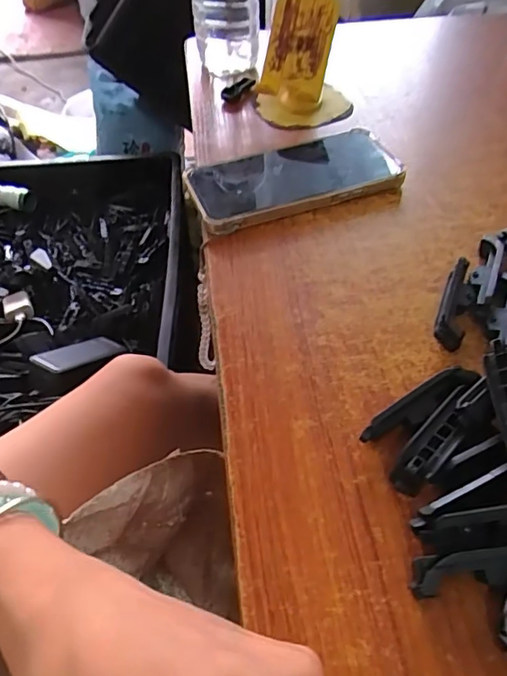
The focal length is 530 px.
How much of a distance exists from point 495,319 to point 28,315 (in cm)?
69.7

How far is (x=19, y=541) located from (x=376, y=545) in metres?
0.155

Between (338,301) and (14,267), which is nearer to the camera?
(338,301)

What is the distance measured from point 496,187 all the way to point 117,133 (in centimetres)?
86.8

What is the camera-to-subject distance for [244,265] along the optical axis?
0.384m

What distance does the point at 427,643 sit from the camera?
0.222 meters

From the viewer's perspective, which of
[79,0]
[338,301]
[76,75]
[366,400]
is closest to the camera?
[366,400]

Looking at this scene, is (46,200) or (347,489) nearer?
(347,489)

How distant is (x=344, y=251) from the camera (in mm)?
393

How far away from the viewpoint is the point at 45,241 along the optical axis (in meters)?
0.957

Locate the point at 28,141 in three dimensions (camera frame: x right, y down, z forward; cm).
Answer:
(-51.6, -45.1, 122.0)

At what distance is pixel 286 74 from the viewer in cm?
48.7

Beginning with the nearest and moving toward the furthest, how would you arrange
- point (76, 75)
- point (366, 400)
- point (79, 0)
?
1. point (366, 400)
2. point (76, 75)
3. point (79, 0)

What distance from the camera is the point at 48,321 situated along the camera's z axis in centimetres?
81.2

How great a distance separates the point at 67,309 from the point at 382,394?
2.151 ft

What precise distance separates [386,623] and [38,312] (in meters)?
0.752

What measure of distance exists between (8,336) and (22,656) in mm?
716

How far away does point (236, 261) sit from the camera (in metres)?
0.388

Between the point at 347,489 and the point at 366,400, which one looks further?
the point at 366,400

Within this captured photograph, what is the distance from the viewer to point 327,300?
14.09 inches

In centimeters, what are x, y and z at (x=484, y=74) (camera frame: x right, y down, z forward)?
(25.3, -28.9, 58.3)

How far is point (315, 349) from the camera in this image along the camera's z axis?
0.328 metres

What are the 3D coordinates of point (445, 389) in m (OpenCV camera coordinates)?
(0.105, 0.028, 0.290)
